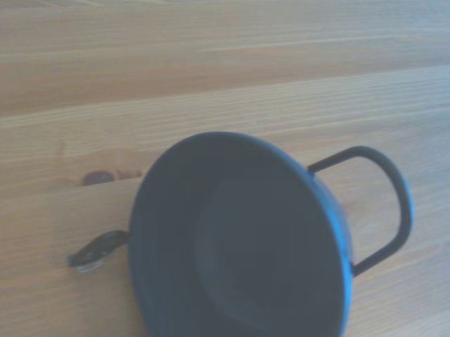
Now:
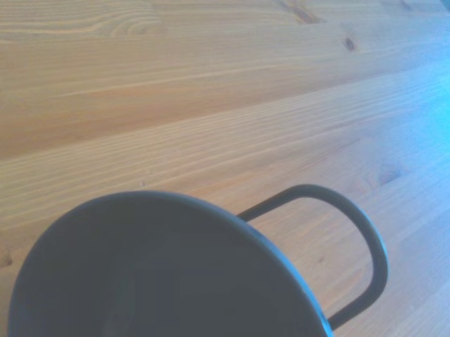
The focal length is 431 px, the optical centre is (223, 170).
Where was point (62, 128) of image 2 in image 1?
[194, 78]
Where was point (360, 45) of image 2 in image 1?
out of view
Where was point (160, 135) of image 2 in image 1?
[272, 93]
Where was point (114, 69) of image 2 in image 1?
[243, 30]
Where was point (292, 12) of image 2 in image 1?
out of view
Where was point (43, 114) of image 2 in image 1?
[181, 65]
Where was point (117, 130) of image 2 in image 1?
[235, 85]
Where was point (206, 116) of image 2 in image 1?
[318, 80]
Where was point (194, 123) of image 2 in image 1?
[305, 85]
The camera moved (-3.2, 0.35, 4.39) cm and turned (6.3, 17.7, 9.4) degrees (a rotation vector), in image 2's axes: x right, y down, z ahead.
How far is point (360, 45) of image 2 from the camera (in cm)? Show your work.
In image 1: out of view, so can't triangulate
Depth by eye ≈ 47.8 cm
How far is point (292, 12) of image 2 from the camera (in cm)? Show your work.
In image 1: out of view, so can't triangulate
Depth by eye ≈ 44.9 cm
